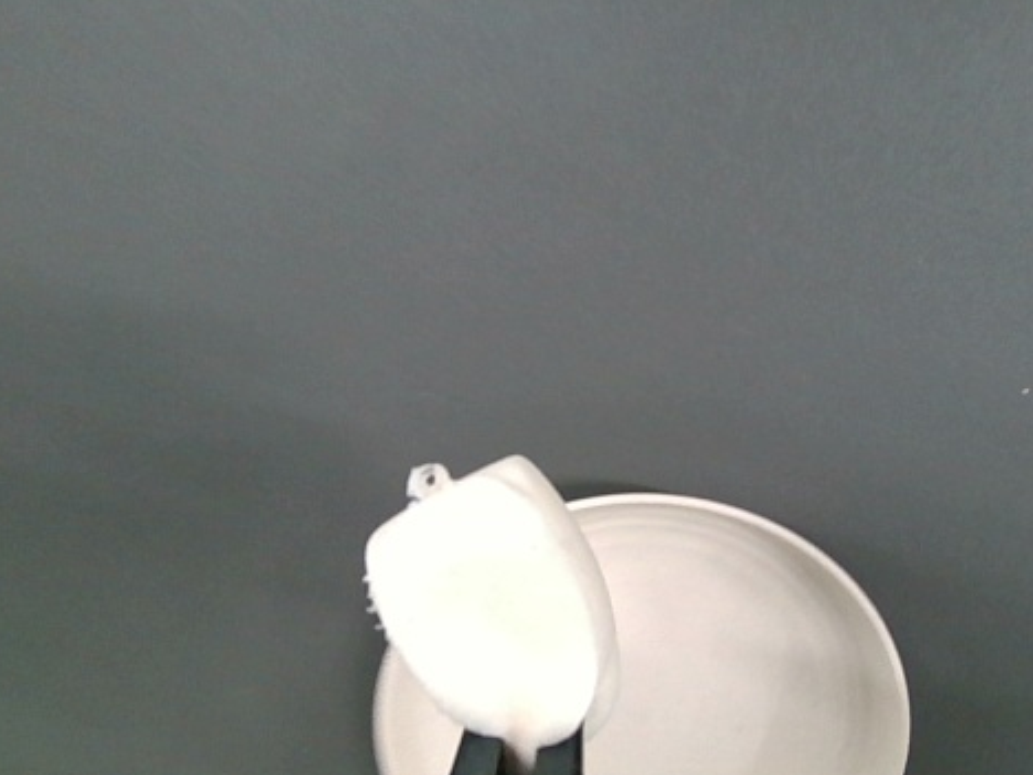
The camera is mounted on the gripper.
Checking: how far is the plate from my camera right now? Measure in inches. 13.0
In the real world, how wide is the bun? Measure in inches. 1.6
